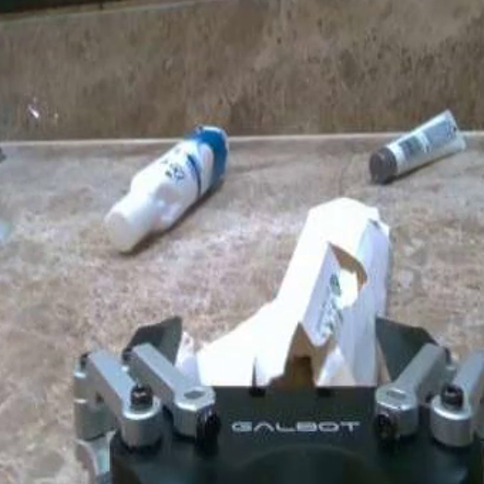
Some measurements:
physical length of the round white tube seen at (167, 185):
135 mm
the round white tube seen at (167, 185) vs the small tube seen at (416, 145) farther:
the small tube
